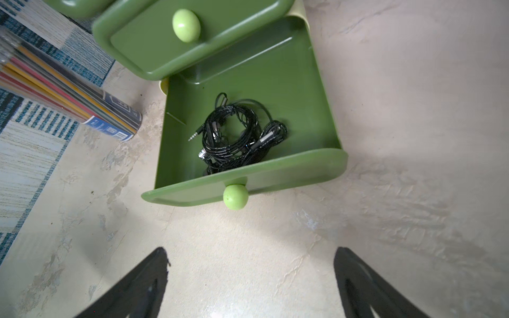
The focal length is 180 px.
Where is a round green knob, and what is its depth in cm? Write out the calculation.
Location: (186, 27)
Endpoints: (173, 28), (199, 21)
Apparent size = √((199 - 173)² + (28 - 21)²) = 27 px
True size ≈ 2.5 cm
Distance from the camera = focal length · true size / apparent size = 180 · 2.5 / 27 = 16.7 cm
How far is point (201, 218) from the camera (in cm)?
22.7
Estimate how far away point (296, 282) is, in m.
0.16
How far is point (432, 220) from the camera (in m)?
0.14
